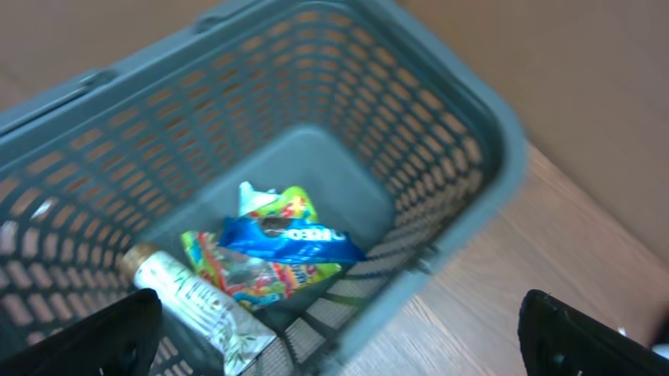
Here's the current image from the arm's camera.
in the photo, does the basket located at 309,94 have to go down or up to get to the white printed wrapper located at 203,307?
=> down
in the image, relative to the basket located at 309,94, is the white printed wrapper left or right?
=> left
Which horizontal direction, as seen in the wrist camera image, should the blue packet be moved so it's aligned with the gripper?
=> right
